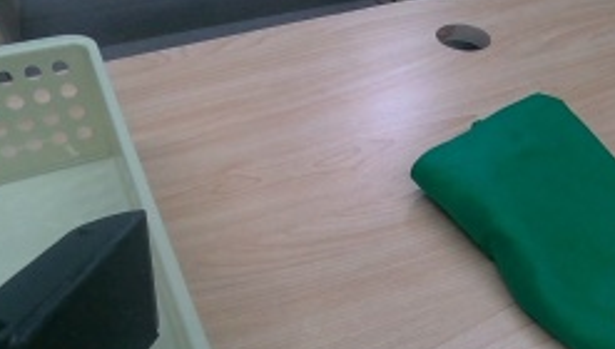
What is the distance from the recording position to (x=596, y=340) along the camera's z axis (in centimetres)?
24.4

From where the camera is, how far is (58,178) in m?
0.351

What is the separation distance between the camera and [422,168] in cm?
32.3

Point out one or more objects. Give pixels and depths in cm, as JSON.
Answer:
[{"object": "cloth", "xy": [546, 213], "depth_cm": 29.0}]

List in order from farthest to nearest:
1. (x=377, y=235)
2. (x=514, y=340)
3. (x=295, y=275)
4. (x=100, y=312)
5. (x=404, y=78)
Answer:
(x=404, y=78), (x=377, y=235), (x=295, y=275), (x=514, y=340), (x=100, y=312)

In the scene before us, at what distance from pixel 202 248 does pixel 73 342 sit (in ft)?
0.808

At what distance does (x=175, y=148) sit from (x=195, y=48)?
0.133 meters

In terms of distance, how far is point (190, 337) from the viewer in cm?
17.6

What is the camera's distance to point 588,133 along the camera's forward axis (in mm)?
336

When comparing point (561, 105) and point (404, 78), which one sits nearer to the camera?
point (561, 105)

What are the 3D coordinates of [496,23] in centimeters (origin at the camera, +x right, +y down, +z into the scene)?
(17.9, -14.2, 50.9)

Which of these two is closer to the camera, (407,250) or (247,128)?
(407,250)

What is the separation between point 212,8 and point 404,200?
158.3cm

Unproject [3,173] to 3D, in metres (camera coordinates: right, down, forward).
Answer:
(-0.189, 0.000, 0.344)

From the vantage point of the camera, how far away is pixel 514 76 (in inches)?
17.41

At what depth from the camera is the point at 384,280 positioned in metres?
0.293

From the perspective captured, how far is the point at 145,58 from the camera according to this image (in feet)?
1.514

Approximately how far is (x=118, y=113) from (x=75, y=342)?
214 mm
